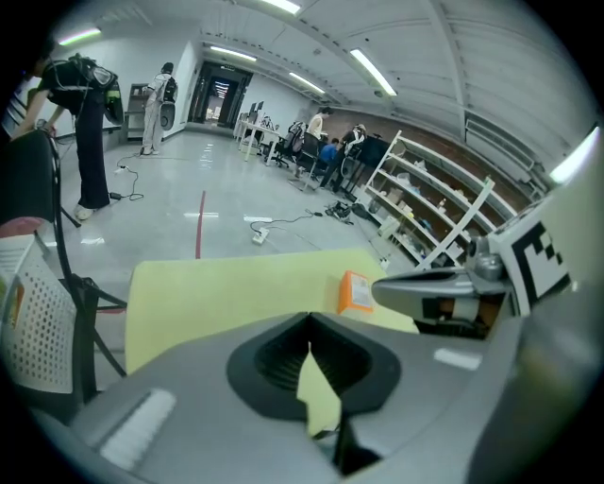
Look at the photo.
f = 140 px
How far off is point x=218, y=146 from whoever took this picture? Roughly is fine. around 272 cm
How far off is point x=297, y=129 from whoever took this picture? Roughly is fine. around 277 cm
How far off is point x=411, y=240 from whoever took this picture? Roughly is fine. around 251 cm
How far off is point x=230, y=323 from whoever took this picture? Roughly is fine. around 27 cm
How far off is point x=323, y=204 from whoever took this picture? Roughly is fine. around 237 cm
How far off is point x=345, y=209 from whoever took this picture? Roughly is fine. around 233 cm
